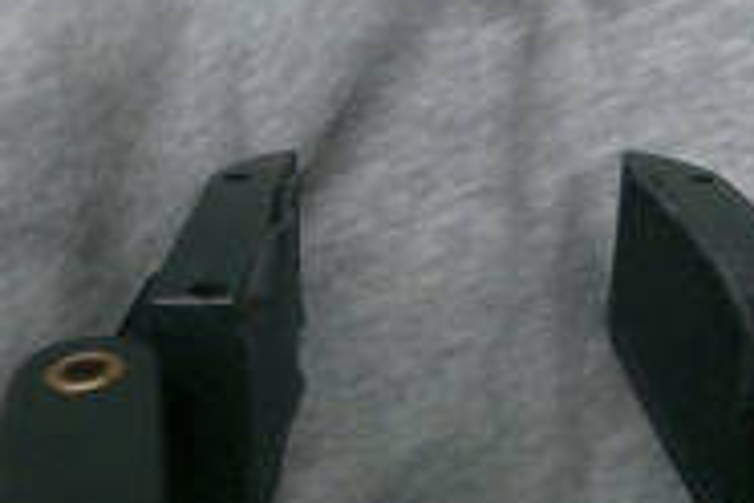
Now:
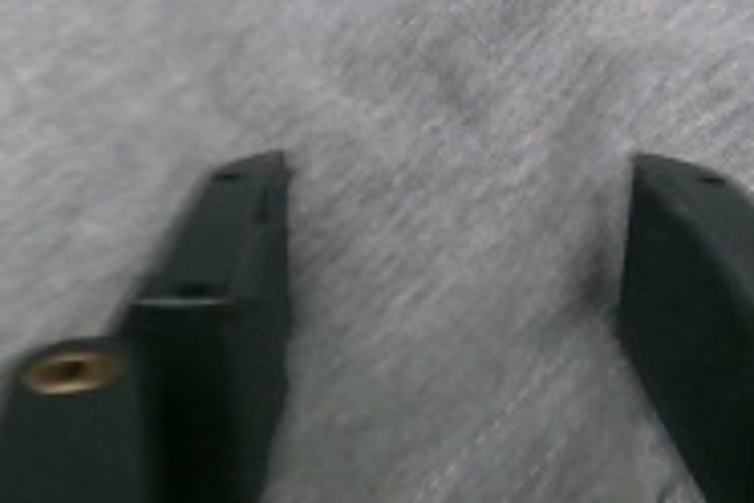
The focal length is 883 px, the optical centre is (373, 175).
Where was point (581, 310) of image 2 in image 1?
moved
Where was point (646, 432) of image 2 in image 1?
moved
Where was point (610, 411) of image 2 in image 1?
moved
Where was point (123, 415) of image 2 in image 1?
on the gripper
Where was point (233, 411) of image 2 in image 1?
on the gripper
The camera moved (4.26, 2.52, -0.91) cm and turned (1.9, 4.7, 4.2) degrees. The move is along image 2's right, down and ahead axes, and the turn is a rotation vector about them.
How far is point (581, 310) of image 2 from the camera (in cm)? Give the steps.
In image 1: it moved, so can't triangulate
Depth by eye ≈ 9.8 cm
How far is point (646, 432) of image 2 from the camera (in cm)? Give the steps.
In image 1: it moved, so can't triangulate
Depth by eye ≈ 9.2 cm
